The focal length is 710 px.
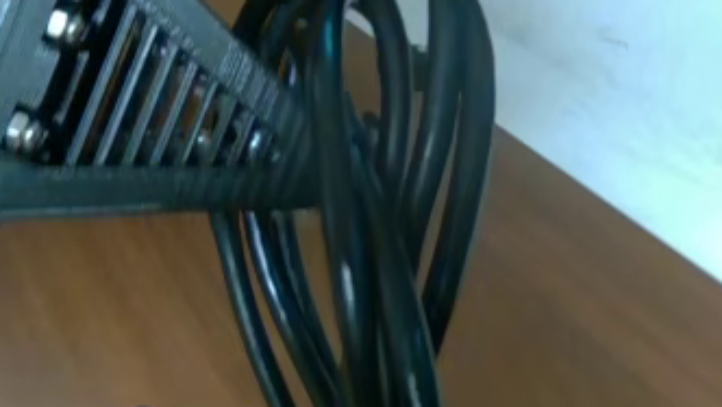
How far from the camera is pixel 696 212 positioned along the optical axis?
64.1 centimetres

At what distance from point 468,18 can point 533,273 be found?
1.800 ft

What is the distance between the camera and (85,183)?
141 millimetres

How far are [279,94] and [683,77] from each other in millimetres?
550

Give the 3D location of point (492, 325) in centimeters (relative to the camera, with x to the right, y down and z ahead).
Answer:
(11.6, 10.6, 61.0)

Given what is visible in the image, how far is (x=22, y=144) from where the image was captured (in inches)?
5.29

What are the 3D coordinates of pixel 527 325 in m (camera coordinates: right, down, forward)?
(0.146, 0.106, 0.609)

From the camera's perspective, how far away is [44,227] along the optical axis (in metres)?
0.714

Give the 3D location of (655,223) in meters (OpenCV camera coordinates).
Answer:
(0.296, 0.020, 0.688)

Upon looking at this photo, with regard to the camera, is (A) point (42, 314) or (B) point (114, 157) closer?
(B) point (114, 157)

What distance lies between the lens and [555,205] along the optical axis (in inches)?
28.84

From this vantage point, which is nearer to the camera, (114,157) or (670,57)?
(114,157)

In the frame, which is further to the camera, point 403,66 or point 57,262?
point 57,262

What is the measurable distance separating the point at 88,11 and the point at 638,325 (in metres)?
0.571

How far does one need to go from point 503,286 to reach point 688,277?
17.9cm

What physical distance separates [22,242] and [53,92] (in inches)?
24.47

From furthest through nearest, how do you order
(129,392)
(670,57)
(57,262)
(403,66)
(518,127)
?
(518,127), (57,262), (670,57), (129,392), (403,66)

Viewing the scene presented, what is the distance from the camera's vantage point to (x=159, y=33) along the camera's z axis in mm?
140

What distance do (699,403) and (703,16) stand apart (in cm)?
31.7

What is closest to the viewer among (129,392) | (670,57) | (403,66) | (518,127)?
(403,66)

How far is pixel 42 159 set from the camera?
0.457 feet

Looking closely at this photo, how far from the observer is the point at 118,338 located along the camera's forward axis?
23.81 inches

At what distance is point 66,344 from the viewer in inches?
23.61
